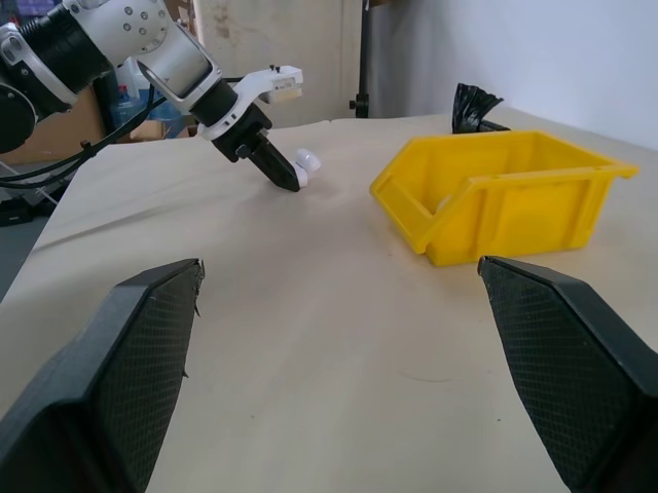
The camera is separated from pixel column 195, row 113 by 43 centimeters.
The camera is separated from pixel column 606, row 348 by 6 centimeters.
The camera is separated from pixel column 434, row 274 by 34 centimeters.
